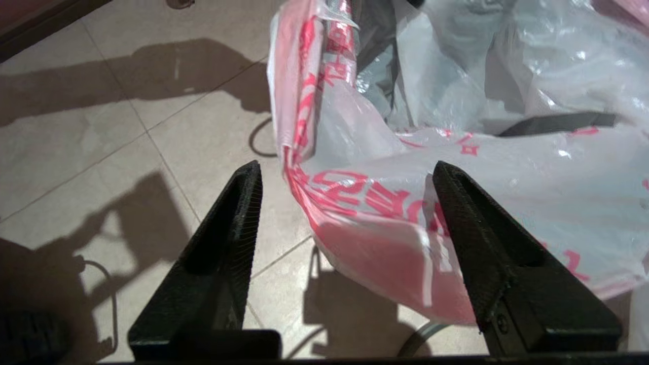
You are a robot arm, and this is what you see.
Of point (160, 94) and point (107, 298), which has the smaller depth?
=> Point (107, 298)
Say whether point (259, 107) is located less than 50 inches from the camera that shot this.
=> Yep
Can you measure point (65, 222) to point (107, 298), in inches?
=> Approx. 5.6 inches
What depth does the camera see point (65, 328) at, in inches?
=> Approx. 17.9 inches
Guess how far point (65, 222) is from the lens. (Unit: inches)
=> Approx. 19.8 inches
